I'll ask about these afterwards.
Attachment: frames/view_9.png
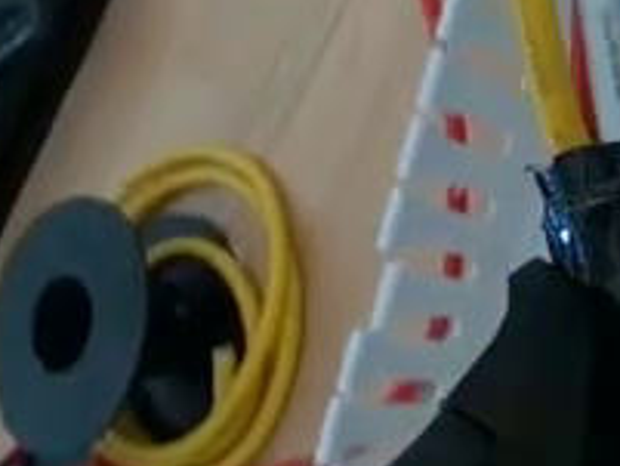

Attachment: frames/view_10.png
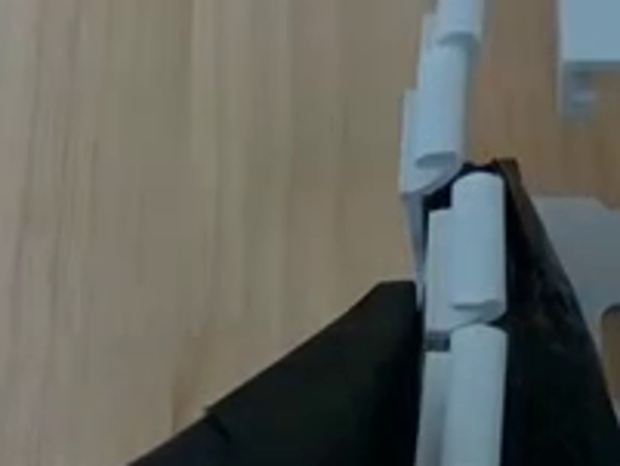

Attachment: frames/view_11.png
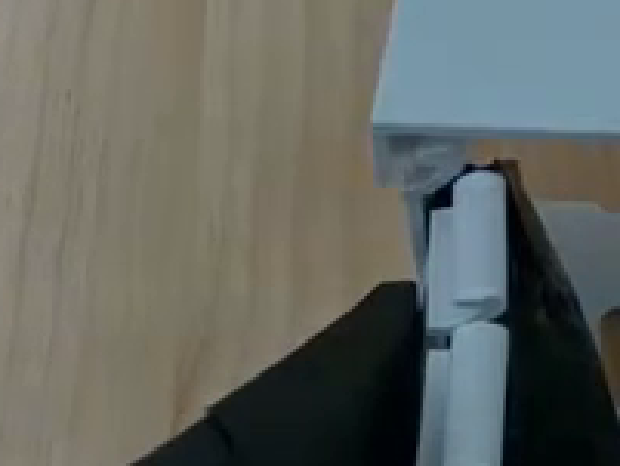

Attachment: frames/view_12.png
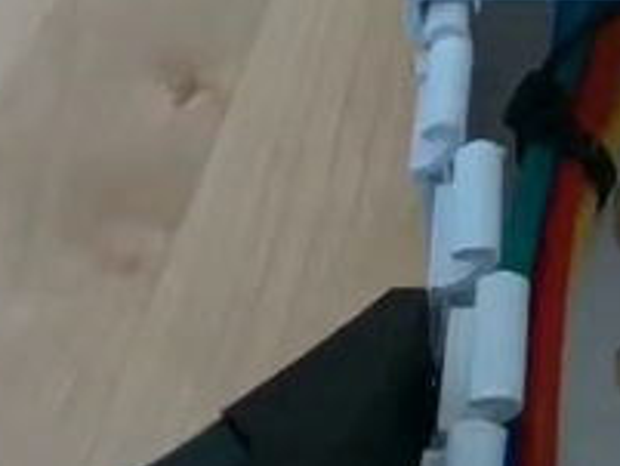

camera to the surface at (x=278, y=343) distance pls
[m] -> Somewhere near 0.145 m.
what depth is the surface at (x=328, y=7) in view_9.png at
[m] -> The camera is 0.286 m from the surface at (x=328, y=7) in view_9.png.
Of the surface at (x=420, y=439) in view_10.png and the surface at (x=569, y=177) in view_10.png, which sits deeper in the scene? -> The surface at (x=569, y=177) in view_10.png, by depth.
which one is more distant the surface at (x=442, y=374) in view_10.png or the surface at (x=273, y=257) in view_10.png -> the surface at (x=273, y=257) in view_10.png
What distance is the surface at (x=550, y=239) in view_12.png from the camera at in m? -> 0.118 m.
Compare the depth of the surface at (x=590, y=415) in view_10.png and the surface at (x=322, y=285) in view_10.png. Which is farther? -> That would be the surface at (x=322, y=285) in view_10.png.
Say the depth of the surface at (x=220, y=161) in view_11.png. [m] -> 0.146 m, roughly.
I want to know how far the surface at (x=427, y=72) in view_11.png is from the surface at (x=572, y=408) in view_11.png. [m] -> approx 0.037 m
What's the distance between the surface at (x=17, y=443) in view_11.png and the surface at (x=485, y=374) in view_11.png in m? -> approx 0.066 m
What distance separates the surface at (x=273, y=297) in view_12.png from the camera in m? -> The surface at (x=273, y=297) in view_12.png sits about 0.150 m away.
